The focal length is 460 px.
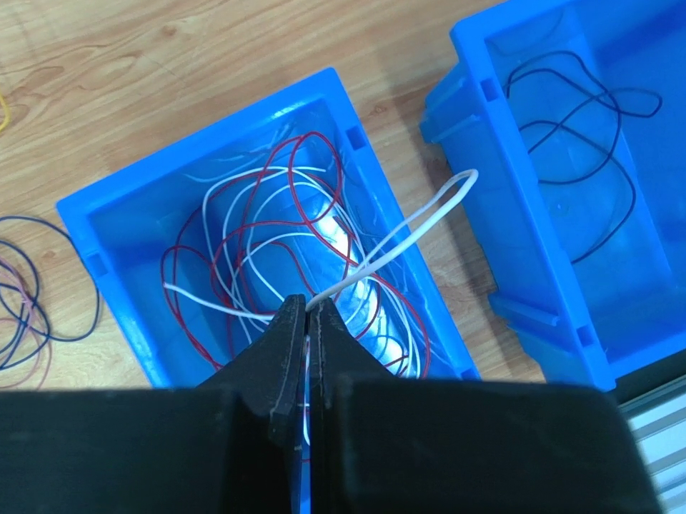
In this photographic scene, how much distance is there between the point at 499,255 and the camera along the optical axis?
31.6 centimetres

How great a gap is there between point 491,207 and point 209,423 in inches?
11.07

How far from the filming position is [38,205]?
314 millimetres

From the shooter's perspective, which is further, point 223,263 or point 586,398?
point 223,263

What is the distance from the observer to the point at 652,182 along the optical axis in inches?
13.66

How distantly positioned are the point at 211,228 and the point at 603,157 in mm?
293

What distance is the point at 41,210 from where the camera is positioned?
1.031 ft

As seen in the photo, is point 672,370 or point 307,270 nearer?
point 307,270

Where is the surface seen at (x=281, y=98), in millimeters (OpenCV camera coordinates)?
(-30, -76, 220)

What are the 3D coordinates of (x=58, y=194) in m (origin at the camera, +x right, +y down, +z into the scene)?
(-0.205, -0.045, 0.315)

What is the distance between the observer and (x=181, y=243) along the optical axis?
313 millimetres

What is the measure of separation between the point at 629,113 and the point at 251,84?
26.8cm

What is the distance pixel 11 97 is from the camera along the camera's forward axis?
0.307 m

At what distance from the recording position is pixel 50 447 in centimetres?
3.0

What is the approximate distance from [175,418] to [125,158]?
33.2 centimetres

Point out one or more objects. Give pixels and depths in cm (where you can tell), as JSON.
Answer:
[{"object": "white cable", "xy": [413, 230]}, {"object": "blue bin", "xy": [113, 230], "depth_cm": 23.6}]

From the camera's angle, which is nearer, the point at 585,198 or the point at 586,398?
the point at 586,398

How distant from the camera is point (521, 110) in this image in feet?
1.128
